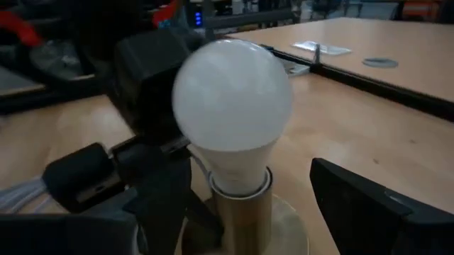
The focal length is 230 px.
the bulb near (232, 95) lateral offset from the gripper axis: left by 0.009 metres
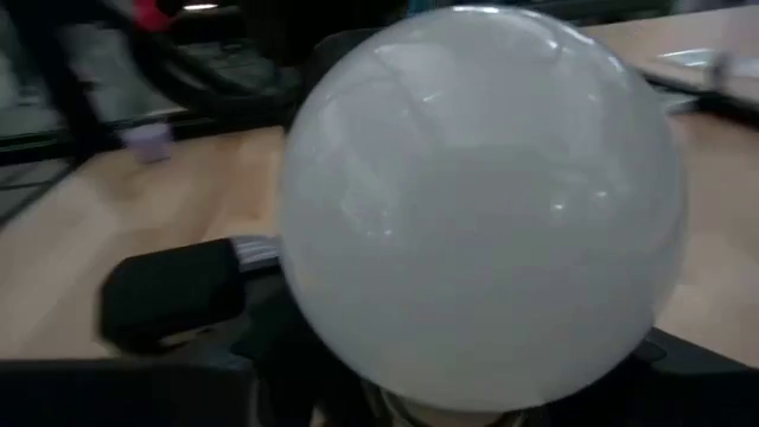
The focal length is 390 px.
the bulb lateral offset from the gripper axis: right by 0.004 metres
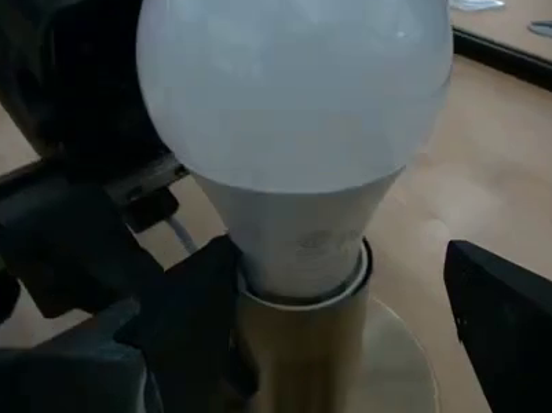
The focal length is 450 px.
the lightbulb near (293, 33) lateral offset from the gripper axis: left by 0.011 metres
